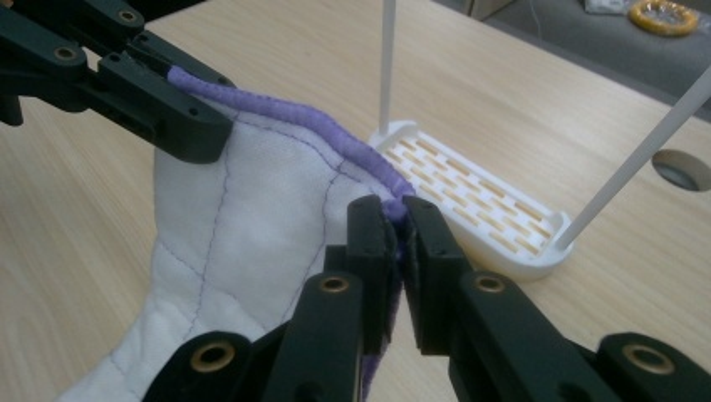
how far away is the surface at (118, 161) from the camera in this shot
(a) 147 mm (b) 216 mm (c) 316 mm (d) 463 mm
c
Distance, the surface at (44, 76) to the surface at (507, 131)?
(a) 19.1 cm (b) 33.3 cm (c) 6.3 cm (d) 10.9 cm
b
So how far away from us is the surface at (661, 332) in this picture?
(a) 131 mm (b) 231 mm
b
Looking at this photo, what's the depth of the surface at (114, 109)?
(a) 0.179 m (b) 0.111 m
b
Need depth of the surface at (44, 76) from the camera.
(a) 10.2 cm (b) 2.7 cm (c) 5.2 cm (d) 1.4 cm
a
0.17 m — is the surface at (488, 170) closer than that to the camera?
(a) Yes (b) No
b
